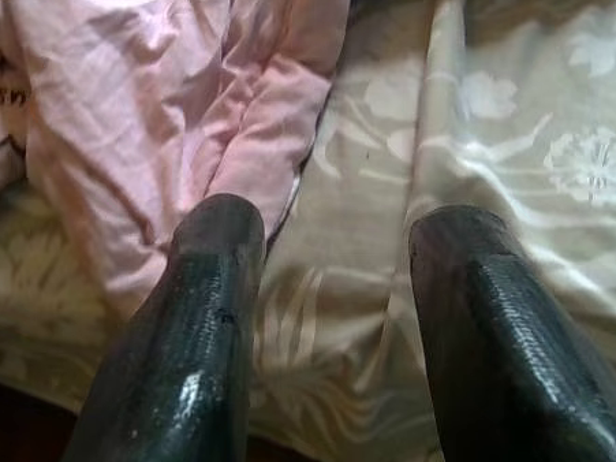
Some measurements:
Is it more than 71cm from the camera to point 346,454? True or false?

False

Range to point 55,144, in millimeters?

I'd estimate 308mm.

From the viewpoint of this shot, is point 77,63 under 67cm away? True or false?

True

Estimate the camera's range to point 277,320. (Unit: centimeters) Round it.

Somewhere near 34cm.

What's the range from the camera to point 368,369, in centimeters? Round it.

Depth: 33cm.

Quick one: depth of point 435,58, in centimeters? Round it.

It's roughly 36cm from the lens.

